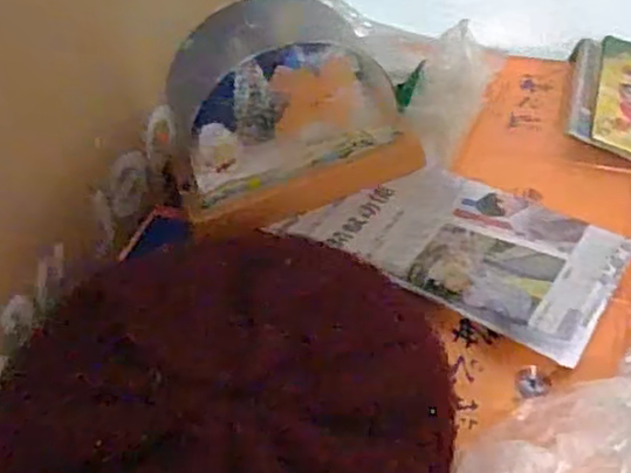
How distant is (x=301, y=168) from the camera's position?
20.38 inches

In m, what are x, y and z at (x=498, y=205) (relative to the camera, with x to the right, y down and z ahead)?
(0.119, -0.021, 0.498)

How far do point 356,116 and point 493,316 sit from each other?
0.551ft

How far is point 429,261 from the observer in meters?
0.467

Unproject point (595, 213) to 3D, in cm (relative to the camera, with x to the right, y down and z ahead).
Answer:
(18.8, -1.6, 51.2)

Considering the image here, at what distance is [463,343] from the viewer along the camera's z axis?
1.478ft

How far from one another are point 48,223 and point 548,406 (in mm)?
293

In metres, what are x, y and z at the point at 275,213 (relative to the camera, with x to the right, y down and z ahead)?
(-0.025, -0.016, 0.522)

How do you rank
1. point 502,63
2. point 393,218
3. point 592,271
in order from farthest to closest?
point 502,63 → point 393,218 → point 592,271

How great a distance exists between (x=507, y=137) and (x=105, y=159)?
28.3 centimetres

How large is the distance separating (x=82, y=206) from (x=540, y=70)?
37.8 centimetres

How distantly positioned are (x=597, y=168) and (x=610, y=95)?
0.060 meters

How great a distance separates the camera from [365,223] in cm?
50.4

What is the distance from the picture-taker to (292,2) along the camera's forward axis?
49.2 centimetres

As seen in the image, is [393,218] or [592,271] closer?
[592,271]

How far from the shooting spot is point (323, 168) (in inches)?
20.50

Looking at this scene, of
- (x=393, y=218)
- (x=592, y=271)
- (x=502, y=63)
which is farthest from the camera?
(x=502, y=63)

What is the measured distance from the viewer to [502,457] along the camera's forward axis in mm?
375

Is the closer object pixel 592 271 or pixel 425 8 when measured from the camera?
pixel 592 271

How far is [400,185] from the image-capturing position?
526 mm

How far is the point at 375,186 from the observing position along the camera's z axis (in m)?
0.528

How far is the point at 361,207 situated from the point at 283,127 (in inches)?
2.89
